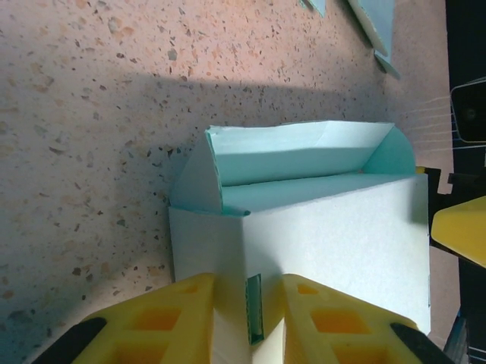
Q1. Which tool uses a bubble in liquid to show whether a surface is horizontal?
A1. A spirit level

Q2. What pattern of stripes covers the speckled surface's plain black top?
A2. It's not black or striped; it's pale with specks.

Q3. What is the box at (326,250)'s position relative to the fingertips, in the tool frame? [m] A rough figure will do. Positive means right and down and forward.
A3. (+0.03, +0.00, +0.02)

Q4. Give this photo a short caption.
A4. Gripper at the corner of an open paper box

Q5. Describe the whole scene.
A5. An open paper or card box, white outside with pale aqua inside, sits on a pale speckled surface. Yellow-orange gripper fingers reach in from the bottom edge, close to the box's near corner. More pale aqua pieces lie near the top, and dark and yellow parts show at the right.

